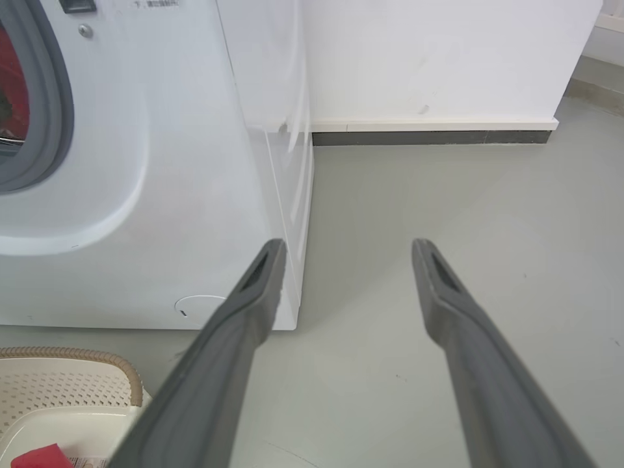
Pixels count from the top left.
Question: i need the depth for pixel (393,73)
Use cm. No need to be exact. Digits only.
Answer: 76

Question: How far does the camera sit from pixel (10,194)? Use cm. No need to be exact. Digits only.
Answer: 36

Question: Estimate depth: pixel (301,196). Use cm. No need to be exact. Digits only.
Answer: 60

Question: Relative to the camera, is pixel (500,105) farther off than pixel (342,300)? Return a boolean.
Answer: True

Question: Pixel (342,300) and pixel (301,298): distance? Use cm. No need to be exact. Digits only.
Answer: 8

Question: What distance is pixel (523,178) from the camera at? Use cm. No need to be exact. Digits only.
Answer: 76

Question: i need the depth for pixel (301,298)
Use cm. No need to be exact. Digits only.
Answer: 60

